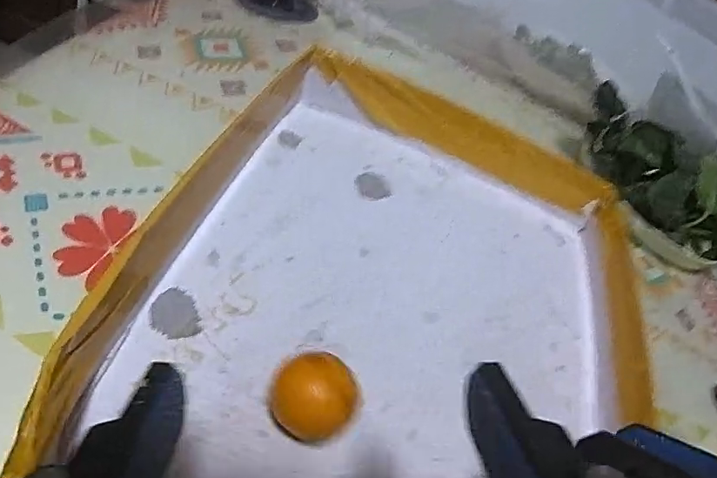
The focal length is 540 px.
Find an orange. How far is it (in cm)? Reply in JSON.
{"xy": [314, 393], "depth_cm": 17.4}
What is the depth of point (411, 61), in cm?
46.9
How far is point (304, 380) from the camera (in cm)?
17.6
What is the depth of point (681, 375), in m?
0.287
